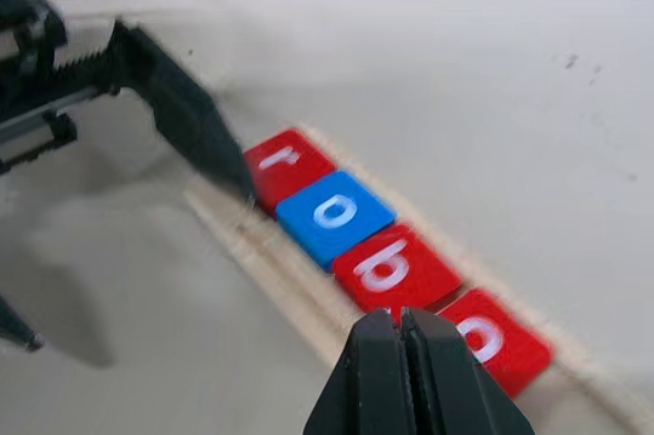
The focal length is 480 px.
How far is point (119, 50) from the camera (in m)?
0.162
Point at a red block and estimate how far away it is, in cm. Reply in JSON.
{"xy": [505, 347], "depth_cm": 13.2}
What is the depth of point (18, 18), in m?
0.134
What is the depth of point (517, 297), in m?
0.151
